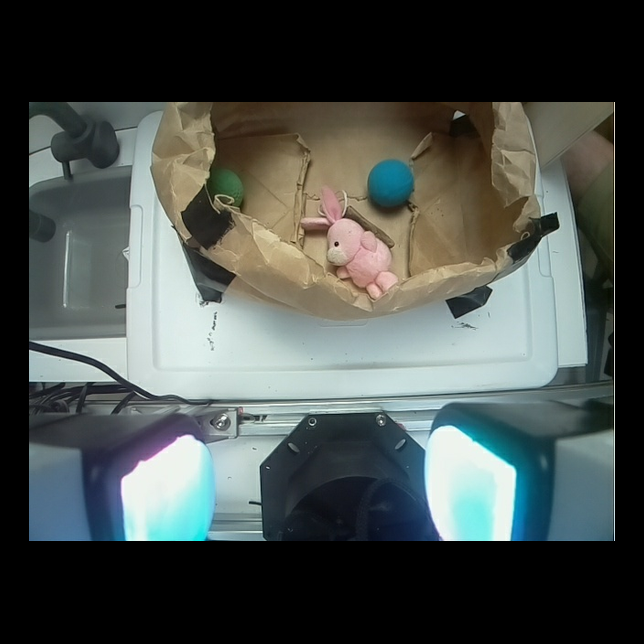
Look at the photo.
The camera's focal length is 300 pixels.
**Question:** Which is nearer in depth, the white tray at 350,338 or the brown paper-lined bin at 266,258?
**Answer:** the brown paper-lined bin

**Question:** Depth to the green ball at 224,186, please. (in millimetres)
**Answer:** 255 millimetres

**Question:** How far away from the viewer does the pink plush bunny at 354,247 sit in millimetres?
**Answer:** 251 millimetres

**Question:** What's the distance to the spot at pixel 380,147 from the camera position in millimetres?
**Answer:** 287 millimetres

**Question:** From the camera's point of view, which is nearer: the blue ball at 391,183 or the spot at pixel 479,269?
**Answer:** the spot at pixel 479,269

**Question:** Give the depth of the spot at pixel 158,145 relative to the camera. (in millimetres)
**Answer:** 193 millimetres

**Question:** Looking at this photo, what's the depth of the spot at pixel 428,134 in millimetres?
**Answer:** 282 millimetres

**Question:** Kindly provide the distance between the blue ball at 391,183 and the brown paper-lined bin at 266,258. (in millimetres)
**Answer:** 162 millimetres

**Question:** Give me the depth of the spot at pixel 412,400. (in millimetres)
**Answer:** 275 millimetres

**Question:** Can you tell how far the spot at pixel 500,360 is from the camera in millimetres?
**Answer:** 275 millimetres

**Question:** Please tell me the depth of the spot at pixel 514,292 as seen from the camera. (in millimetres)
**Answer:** 279 millimetres

